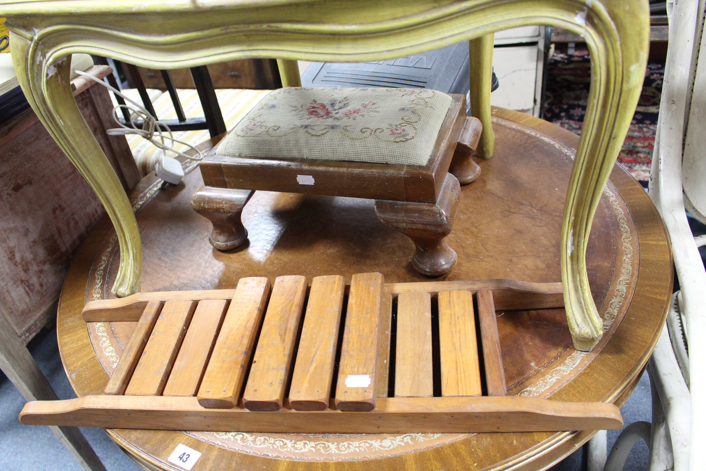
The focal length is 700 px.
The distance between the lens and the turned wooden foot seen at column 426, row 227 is 34.7 in.
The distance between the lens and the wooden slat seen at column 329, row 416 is 29.9 in.
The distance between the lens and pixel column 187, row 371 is 31.9 in.
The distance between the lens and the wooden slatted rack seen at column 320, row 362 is 30.7 in.
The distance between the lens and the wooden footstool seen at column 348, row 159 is 35.7 in.
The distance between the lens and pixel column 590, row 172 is 28.2 in.
